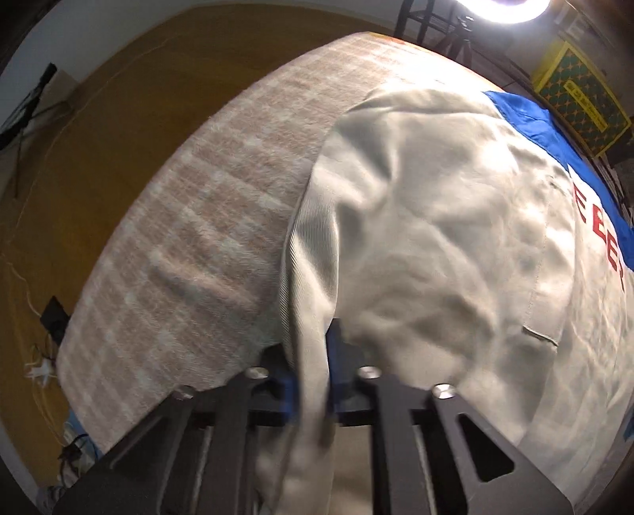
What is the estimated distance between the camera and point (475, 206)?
136 millimetres

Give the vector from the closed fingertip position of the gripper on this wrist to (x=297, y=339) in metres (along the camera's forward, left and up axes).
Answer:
(-0.037, 0.007, 0.007)

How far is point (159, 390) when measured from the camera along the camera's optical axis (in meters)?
0.12

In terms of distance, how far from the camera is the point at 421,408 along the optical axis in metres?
0.06

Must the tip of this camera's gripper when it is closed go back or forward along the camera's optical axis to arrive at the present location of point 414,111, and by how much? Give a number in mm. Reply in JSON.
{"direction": "forward", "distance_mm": 34}

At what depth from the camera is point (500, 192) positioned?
0.14 metres

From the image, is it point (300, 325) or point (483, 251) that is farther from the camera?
point (483, 251)

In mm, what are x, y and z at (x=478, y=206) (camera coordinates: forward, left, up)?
(136, -112, 39)

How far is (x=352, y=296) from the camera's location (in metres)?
0.13

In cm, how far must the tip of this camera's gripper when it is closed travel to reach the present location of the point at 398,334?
4.5

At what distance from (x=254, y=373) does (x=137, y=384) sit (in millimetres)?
120

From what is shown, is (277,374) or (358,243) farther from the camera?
(358,243)

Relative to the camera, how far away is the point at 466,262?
0.13 metres

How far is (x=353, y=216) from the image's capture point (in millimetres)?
130

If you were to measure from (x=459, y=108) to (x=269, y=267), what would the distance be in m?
0.22

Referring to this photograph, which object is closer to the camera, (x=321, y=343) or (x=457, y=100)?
(x=321, y=343)

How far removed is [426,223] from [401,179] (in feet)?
0.11

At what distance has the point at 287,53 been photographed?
0.23 metres

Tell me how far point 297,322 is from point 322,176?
82mm

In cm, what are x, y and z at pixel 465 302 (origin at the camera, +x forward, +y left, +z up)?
(12.3, -8.9, -2.3)

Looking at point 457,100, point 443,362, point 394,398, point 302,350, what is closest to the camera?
point 394,398

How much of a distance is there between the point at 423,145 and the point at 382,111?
0.133ft

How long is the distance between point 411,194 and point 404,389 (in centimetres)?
11.8

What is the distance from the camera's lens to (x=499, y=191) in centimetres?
13.9

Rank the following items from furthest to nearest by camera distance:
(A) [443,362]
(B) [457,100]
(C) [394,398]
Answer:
(B) [457,100], (A) [443,362], (C) [394,398]

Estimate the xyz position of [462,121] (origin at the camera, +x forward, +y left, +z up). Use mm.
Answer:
(157, -130, 124)

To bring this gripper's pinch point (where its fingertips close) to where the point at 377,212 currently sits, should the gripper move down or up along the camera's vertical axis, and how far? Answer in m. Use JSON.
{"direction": "up", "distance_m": 0.067}
